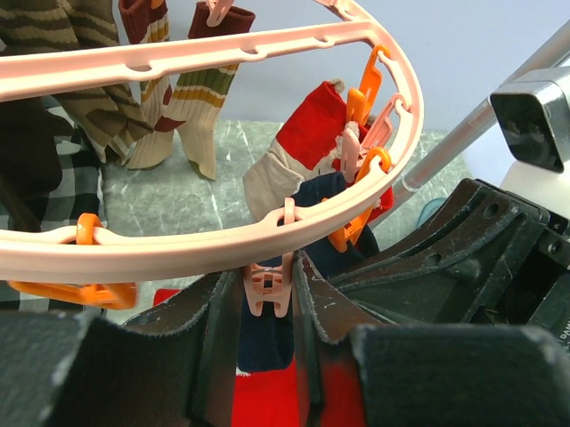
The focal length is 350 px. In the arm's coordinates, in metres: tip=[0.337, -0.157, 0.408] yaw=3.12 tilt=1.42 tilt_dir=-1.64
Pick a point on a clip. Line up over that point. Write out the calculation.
Clip: pixel (267, 298)
Spot straight below the gripper: (270, 257)
Error right in the picture: about 0.002 m
Error up in the picture: about -0.014 m
Picture right, in the arm's axes = (cos(yaw), sin(yaw)) = (cos(3.12), sin(3.12)) = (-1.000, 0.022)
Picture up, in the arm's axes = (-sin(yaw), cos(yaw)) = (-0.022, -1.000)
Move = error right * picture right + error up * picture up = 0.002 * (-1.000, 0.022) + (-0.014) * (-0.022, -1.000) = (-0.002, 0.014) m
Target = tip + move = (0.337, -0.157) + (-0.002, 0.014) = (0.335, -0.143) m
Length of the move = sqrt((-0.002)^2 + 0.014^2) = 0.014 m
Lined up to begin with (within 0.02 m)? 0.014 < 0.02, so yes
